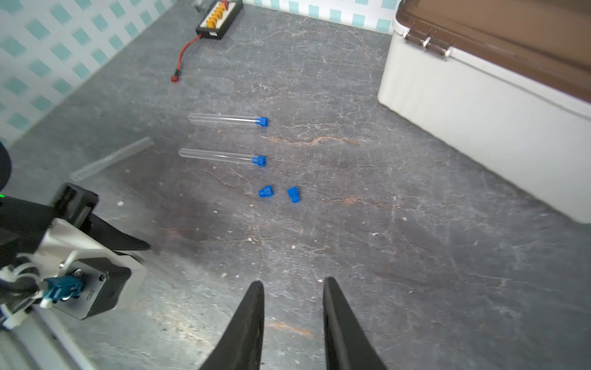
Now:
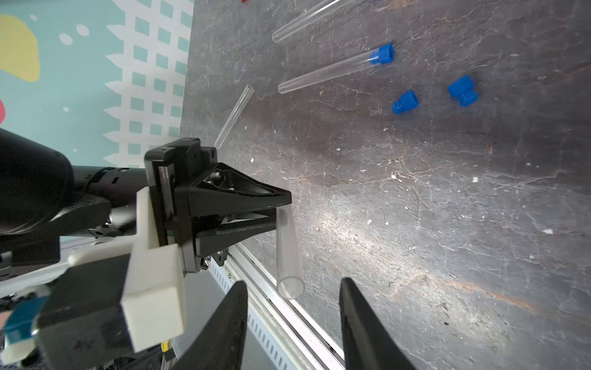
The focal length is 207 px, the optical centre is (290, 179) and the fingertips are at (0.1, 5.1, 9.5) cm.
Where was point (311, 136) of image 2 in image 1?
[196, 196]
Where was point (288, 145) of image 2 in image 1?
[170, 198]
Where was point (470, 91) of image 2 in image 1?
[296, 195]
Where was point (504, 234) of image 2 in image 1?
[302, 283]
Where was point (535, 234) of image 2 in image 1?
[315, 282]
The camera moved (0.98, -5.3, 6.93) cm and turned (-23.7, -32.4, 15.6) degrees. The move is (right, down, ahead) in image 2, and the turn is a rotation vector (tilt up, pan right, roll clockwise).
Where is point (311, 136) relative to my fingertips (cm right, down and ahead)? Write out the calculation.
In image 1: (196, 196)
Lens distortion: small, but non-square pixels can throw off triangulation
Depth ≈ 28.7 cm
Right of the camera ≈ 2.9 cm
Down from the camera ≈ -5.6 cm
From the fingertips = (right, down, depth) − fingertips = (2.9, -5.6, 28.7) − (0.1, 5.1, 9.5) = (2.8, -10.7, 19.2) cm
Would closing now pinch that exact spot? no
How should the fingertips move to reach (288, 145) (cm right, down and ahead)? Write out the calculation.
In image 1: (170, 198)
Lens distortion: small, but non-square pixels can throw off triangulation
Depth ≈ 31.6 cm
Right of the camera ≈ -0.4 cm
Down from the camera ≈ -4.9 cm
From the fingertips = (right, down, depth) − fingertips = (-0.4, -4.9, 31.6) − (0.1, 5.1, 9.5) = (-0.5, -10.0, 22.1) cm
Would closing now pinch that exact spot? no
